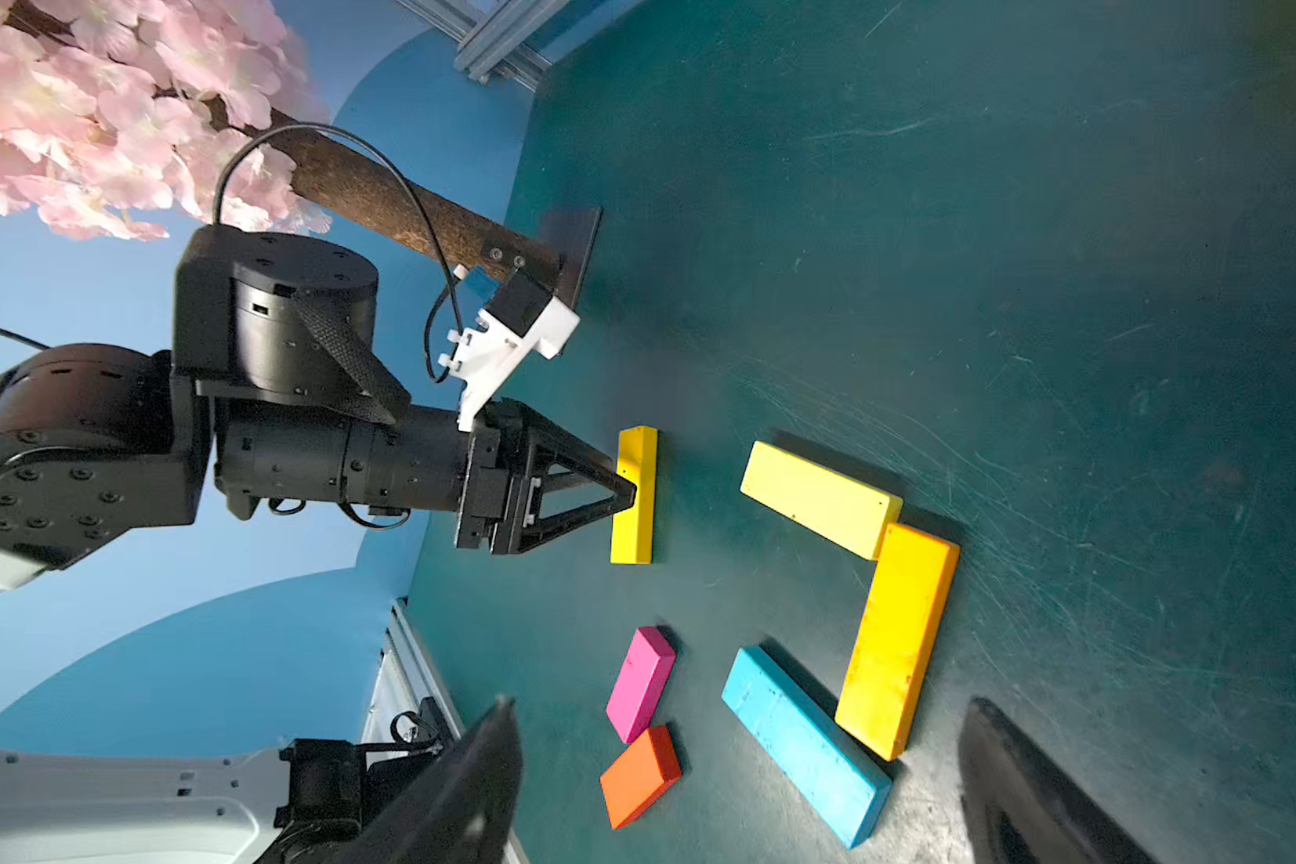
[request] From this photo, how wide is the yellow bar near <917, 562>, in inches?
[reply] 1.2
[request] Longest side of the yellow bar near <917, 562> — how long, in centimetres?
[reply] 8.9
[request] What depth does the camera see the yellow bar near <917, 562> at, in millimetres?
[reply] 224
